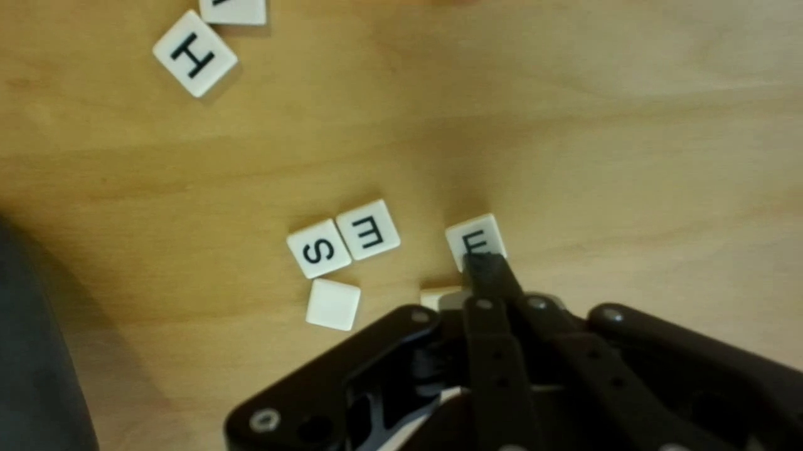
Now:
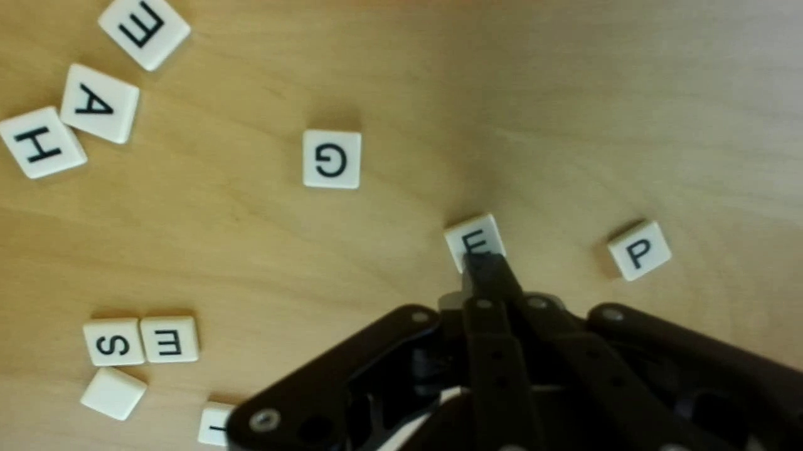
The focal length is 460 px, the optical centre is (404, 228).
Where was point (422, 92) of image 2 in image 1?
out of view
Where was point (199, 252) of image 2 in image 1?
[369, 124]
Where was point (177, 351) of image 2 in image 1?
[378, 239]
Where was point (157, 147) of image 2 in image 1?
[296, 18]
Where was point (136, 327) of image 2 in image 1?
[333, 224]
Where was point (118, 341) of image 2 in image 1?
[321, 245]
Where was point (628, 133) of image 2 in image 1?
out of view
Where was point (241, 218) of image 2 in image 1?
[398, 67]
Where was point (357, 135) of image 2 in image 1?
out of view
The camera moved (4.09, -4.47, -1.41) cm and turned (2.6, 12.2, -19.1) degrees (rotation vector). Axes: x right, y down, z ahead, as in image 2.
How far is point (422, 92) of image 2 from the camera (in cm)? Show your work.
Same point in image 1: out of view, so can't triangulate
Estimated depth ≈ 15.2 cm
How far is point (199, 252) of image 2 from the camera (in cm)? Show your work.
Same point in image 1: (369, 124)
Lens distortion: small
Without the rotation = (369, 124) rotated by (-2.6, -12.2, 19.1) degrees = (304, 120)
Parallax in y = 120 - 252 = -132 px
Pixels from centre = 120 - 228 = -108 px
Depth = (focal length · move down - pixels from centre · move ahead) / parallax = (460 · (-4.47) - (-108) · (-1.41)) / (-132) = (-2056.2 - 152.28) / (-132) = -2208.48 / (-132) = 16.7 cm
